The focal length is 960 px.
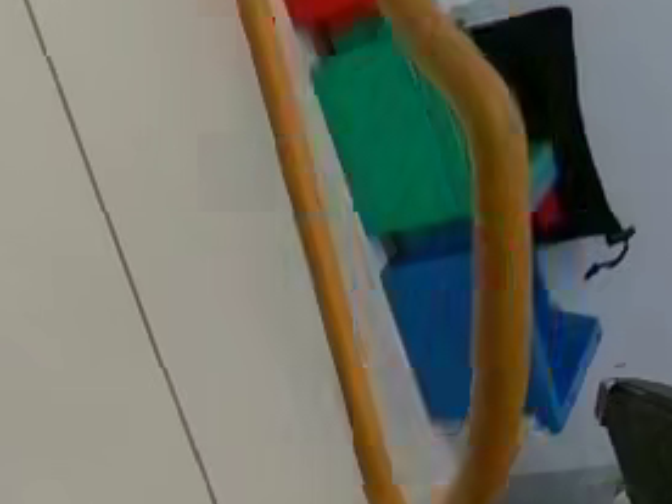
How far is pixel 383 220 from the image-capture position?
23.27 inches

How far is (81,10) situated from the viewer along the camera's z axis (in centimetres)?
37.5

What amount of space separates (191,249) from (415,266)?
0.693 feet

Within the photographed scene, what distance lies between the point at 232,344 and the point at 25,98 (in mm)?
153

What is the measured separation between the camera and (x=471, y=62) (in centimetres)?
14.4

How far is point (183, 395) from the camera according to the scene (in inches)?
15.41

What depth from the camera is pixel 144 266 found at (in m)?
0.38

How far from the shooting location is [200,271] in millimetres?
421

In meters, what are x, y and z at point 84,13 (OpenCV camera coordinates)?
(-0.099, -0.094, 0.376)

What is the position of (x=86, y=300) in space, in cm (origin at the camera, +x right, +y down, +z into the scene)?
(-9.1, 1.8, 34.4)

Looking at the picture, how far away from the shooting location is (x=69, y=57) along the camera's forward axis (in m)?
0.36

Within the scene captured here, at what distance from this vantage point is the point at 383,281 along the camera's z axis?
60.9 cm

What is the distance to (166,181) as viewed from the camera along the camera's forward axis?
409 millimetres

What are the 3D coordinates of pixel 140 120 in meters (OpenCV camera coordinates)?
(-0.082, -0.055, 0.399)
